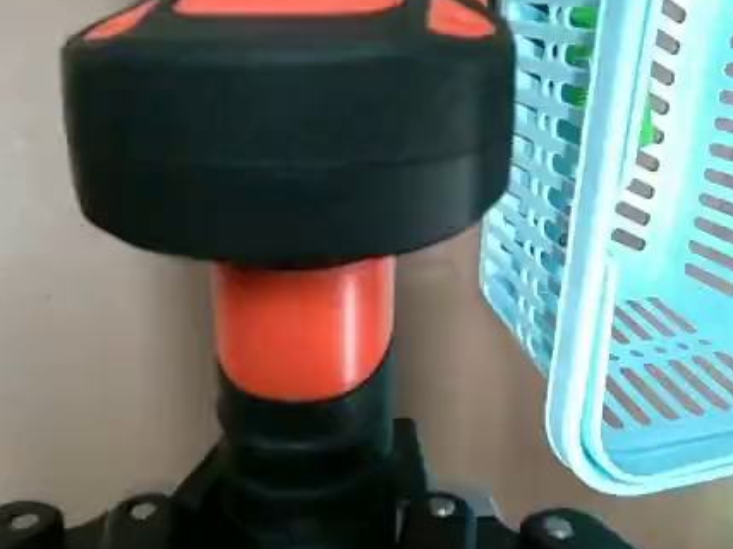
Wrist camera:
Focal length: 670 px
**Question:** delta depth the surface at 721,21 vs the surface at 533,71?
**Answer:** roughly 75 millimeters

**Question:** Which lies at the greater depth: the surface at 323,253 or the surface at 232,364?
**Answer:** the surface at 232,364

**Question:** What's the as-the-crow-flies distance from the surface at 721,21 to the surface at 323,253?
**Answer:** roughly 483 millimeters

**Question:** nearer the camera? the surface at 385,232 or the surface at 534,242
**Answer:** the surface at 385,232

